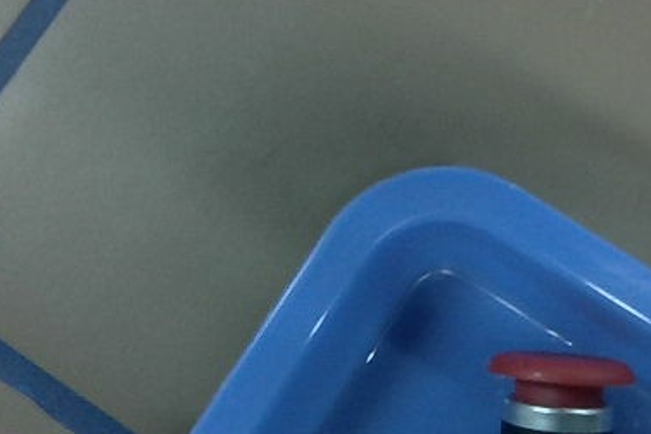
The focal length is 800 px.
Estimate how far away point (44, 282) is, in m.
0.241
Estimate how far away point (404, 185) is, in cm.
21.1
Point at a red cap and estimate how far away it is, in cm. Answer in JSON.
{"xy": [568, 381], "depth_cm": 19.6}
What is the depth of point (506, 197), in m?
0.210
